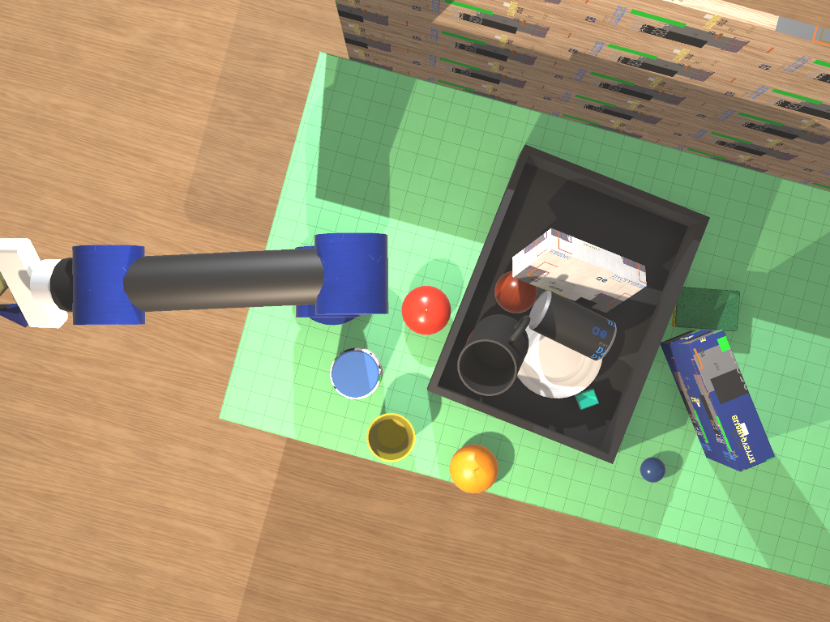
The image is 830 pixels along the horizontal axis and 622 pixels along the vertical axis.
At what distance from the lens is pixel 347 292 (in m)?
2.076

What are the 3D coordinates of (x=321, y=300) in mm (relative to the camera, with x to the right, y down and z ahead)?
(-121, -14, 2096)

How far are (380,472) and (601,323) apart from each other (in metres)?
1.110

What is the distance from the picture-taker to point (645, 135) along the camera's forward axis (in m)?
3.196

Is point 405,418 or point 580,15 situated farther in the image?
point 405,418

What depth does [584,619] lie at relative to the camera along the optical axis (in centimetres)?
345.0

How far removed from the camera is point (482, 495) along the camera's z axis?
3455mm

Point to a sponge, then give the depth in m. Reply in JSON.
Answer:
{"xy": [707, 309], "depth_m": 2.527}

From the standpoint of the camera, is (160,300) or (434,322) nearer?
(160,300)

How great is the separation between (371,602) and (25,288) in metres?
1.465

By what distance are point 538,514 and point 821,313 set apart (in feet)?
3.472

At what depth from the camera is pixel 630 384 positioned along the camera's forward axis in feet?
8.232

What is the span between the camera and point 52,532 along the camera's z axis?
11.333ft

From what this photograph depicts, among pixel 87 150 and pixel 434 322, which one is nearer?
pixel 434 322

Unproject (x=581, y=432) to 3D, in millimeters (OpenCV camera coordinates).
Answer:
(263, 192, 2559)

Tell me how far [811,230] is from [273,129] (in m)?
1.320

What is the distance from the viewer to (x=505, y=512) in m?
3.454

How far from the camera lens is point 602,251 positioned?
2451 mm

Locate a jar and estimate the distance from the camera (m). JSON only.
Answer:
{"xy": [356, 372], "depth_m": 2.437}
